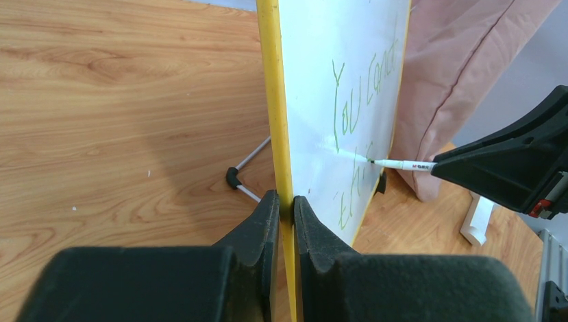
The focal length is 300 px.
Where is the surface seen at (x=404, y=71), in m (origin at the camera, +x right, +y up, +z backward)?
(0.186, 0.137, -0.451)

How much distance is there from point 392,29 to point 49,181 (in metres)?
0.323

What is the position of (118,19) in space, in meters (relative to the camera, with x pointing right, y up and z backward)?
(-0.208, 0.178, -0.373)

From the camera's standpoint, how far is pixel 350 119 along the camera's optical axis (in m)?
0.207

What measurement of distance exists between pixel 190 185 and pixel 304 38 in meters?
0.204

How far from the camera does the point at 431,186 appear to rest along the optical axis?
464mm

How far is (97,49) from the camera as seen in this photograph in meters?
0.327

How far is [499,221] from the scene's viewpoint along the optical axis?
1.900 feet

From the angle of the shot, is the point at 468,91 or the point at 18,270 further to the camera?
the point at 468,91

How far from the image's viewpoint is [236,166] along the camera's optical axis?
0.324 metres

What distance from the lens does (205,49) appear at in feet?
1.401

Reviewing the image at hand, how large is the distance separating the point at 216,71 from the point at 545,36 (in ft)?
2.195

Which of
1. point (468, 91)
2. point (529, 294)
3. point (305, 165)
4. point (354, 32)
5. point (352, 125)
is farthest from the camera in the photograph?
point (529, 294)

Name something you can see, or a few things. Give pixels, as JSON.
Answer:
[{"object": "marker", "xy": [398, 164]}]

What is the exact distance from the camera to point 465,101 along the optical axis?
0.388 meters

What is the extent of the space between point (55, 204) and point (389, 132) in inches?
14.38

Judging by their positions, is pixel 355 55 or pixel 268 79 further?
pixel 355 55

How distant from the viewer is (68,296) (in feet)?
0.100
